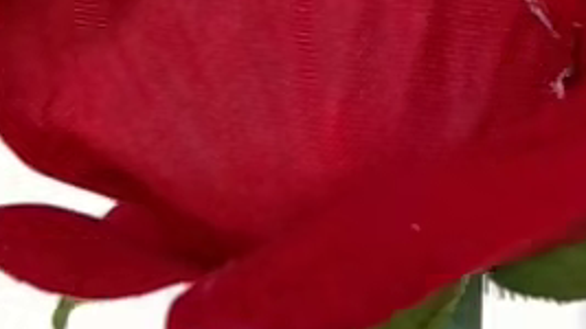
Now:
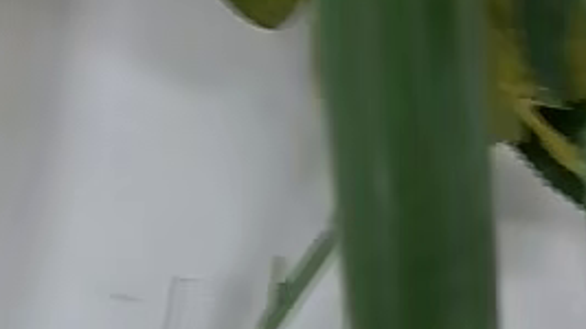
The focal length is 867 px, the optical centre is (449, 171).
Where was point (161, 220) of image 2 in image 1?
out of view
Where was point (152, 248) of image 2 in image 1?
out of view
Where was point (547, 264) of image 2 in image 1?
out of view
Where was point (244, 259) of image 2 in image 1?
out of view
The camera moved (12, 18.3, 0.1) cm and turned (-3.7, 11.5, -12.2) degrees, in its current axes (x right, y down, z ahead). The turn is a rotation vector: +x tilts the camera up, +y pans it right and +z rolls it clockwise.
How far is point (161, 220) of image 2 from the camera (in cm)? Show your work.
Same point in image 1: out of view, so can't triangulate
Depth ≈ 25.0 cm
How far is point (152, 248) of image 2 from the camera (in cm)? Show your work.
Same point in image 1: out of view, so can't triangulate
Depth ≈ 25.0 cm
